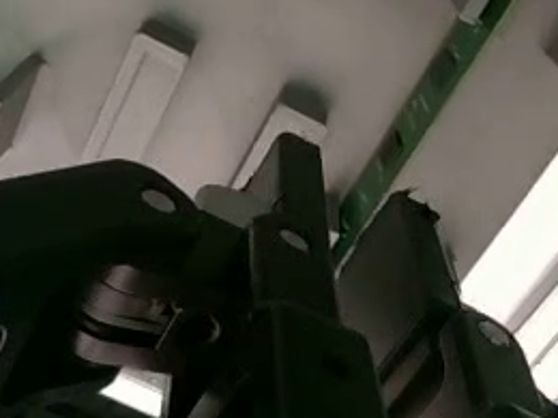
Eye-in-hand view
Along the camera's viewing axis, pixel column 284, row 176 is 13.6 cm out.
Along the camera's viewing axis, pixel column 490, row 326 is 12.4 cm out.
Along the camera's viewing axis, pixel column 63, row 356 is 10.4 cm out.
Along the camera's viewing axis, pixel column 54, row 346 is 10.3 cm out.
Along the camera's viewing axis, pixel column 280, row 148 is 14.6 cm out.
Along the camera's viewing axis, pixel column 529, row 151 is 27.8 cm out.
